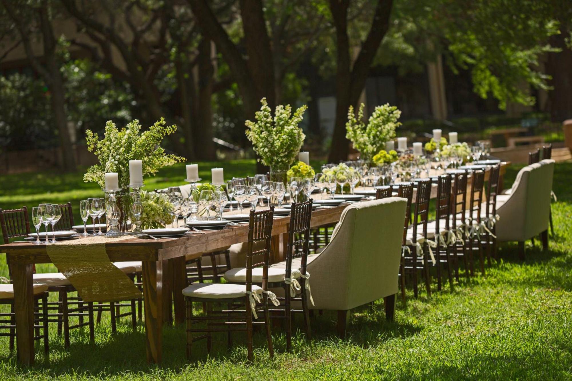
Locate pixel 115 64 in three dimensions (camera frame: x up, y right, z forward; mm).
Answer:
(5316, -7178, 67375)

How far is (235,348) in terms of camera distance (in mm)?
12234

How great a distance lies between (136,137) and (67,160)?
125 feet

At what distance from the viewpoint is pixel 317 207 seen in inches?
589

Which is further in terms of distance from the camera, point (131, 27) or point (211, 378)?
point (131, 27)

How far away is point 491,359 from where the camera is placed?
429 inches

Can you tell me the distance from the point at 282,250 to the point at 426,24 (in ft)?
112

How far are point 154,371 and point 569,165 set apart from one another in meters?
31.7

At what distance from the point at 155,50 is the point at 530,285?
3806cm

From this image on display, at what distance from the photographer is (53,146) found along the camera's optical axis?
61.8 m

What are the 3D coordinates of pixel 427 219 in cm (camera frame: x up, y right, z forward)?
(-29, 141, 1602)

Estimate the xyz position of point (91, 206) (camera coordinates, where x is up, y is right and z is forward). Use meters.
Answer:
(-0.12, -1.46, 11.98)

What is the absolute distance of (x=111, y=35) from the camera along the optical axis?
4650cm

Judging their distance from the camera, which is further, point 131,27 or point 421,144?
point 131,27

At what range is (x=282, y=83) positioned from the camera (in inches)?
2736

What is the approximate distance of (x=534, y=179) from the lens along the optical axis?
1887cm

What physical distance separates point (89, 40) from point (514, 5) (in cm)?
3541

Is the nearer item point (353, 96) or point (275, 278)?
point (275, 278)

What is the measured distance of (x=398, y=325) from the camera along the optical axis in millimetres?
13398

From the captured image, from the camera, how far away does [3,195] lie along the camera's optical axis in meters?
40.7

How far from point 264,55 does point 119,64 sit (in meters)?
41.2

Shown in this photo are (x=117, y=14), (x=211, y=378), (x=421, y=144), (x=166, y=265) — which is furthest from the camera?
(x=117, y=14)

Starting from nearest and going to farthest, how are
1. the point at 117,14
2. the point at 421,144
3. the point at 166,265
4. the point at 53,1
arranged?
the point at 166,265 < the point at 421,144 < the point at 53,1 < the point at 117,14
